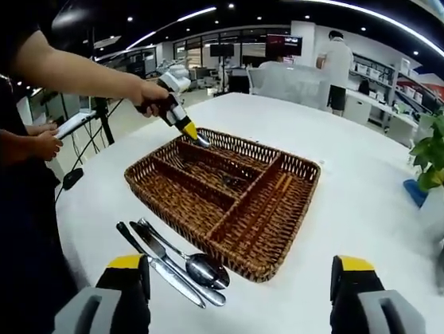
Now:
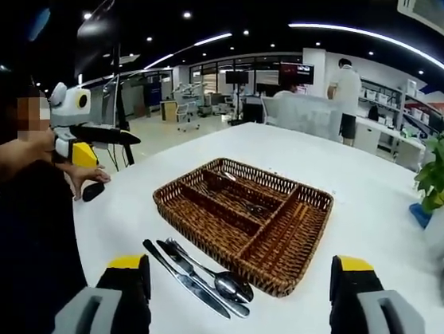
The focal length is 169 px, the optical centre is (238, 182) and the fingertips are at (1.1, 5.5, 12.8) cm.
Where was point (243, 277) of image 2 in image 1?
[217, 259]
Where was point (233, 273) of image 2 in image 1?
[206, 255]
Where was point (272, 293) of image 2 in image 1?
[250, 278]
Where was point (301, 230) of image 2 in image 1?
[285, 204]
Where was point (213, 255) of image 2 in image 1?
[185, 235]
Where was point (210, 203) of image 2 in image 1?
[183, 177]
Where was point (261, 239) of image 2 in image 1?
[237, 215]
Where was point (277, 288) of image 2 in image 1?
[254, 273]
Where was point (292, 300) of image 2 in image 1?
[273, 286]
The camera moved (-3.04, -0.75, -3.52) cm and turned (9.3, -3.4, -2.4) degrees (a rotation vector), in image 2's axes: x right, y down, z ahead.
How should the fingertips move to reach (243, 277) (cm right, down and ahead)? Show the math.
In image 1: (217, 259)
Lens distortion: too large to triangulate
Depth ≈ 24.2 cm
Right of the camera ≈ 0.8 cm
Down from the camera ≈ 15.3 cm
Offset = (right, down, depth) - fingertips = (0.8, 15.3, 24.2) - (1.1, 5.5, 12.8) = (-0.3, 9.8, 11.4) cm
Would closing now pinch that exact spot? no
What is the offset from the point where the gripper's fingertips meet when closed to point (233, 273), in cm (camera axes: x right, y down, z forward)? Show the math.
In image 1: (206, 255)
Lens distortion: too large to triangulate
Depth ≈ 25.0 cm
Right of the camera ≈ -0.8 cm
Down from the camera ≈ 15.1 cm
Offset = (right, down, depth) - fingertips = (-0.8, 15.1, 25.0) - (1.1, 5.5, 12.8) = (-1.9, 9.6, 12.2) cm
Would closing now pinch that exact spot? no
